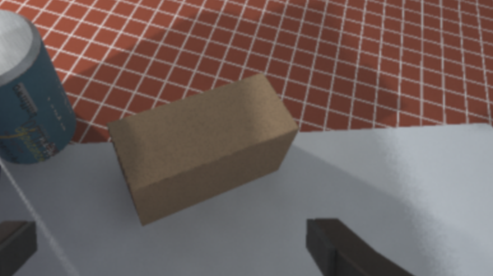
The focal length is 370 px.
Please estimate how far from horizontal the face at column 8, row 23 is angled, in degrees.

0

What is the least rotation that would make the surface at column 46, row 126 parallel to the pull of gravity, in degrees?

0

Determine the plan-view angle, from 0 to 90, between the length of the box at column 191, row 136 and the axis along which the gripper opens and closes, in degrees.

24

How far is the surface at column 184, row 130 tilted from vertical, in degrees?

90

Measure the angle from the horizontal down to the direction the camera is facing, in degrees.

59

